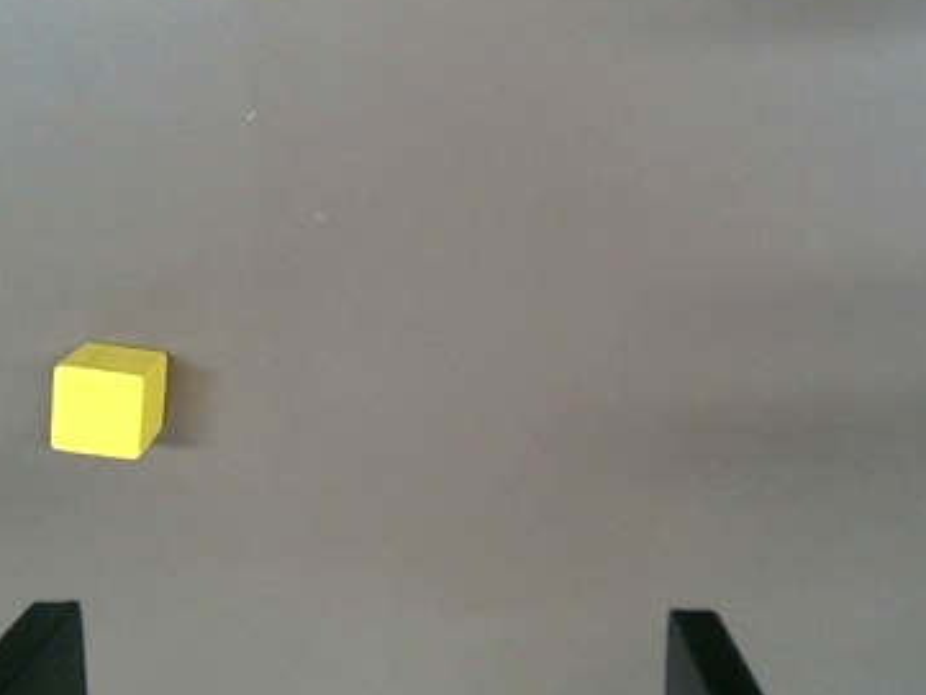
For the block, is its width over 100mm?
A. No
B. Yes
A
